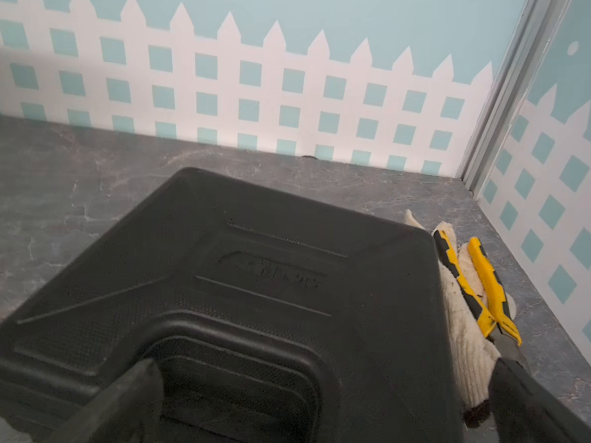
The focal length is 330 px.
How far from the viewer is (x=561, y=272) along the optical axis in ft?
1.17

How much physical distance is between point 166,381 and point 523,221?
1.463 ft

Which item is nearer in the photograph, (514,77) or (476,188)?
(514,77)

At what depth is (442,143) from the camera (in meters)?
0.51

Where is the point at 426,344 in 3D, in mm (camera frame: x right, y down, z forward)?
(76, 65, 190)

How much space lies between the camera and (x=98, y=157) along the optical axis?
0.42 metres

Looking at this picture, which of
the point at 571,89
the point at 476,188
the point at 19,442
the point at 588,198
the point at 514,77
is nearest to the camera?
the point at 19,442

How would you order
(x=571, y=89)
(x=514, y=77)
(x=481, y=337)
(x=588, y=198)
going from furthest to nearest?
1. (x=514, y=77)
2. (x=571, y=89)
3. (x=588, y=198)
4. (x=481, y=337)

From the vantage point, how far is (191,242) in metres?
0.23

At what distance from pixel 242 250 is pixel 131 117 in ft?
1.24

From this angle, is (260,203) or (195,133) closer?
(260,203)

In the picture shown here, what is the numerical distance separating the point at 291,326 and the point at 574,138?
38.3 cm

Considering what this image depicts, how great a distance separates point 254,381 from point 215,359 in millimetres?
23

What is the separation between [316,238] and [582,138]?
32.7cm

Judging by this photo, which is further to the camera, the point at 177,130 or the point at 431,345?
the point at 177,130

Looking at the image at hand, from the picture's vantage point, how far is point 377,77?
45.9cm

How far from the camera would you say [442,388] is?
0.561 feet

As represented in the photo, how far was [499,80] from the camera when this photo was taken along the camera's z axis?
1.453ft

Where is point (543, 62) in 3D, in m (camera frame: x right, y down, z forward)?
(0.327, -0.195, 0.397)

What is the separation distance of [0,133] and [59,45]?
0.416ft

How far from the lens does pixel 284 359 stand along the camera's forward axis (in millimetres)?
178

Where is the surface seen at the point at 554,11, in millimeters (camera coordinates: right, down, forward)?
(324, -245, 371)

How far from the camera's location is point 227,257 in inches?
8.89
